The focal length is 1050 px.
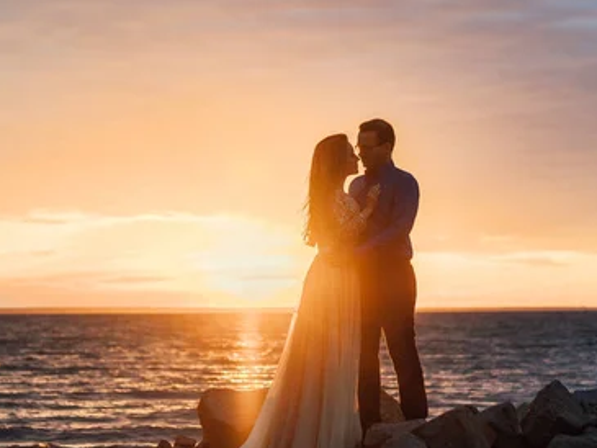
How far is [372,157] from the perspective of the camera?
438 inches

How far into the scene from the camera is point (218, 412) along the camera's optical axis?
13.5 meters

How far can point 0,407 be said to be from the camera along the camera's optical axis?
126 feet

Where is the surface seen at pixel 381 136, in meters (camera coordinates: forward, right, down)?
(11.02, 0.87, -0.92)

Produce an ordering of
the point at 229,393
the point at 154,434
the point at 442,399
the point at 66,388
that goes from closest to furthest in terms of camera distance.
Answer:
the point at 229,393 → the point at 154,434 → the point at 442,399 → the point at 66,388

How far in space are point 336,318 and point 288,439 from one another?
4.53ft

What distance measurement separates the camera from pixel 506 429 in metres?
11.0

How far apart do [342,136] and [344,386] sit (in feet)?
8.68

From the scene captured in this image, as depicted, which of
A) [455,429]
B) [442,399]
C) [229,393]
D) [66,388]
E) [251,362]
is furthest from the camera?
[251,362]

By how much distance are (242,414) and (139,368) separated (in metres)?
49.7

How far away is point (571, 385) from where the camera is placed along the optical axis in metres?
48.6

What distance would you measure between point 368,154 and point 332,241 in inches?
39.1

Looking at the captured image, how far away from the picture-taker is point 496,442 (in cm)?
1103

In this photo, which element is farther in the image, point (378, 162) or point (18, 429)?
point (18, 429)

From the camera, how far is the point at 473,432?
1058 cm

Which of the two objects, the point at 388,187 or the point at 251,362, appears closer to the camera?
the point at 388,187

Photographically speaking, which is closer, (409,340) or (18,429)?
(409,340)

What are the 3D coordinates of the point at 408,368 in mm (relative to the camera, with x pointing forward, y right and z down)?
(11545, 1195, 1583)

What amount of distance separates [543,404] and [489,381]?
40.2 m

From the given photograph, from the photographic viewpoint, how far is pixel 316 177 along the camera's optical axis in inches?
431

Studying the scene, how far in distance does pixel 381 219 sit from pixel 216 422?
4.07m

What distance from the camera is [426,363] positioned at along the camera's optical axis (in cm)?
6642

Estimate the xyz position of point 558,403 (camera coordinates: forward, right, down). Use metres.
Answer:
(11.62, 2.84, 1.96)
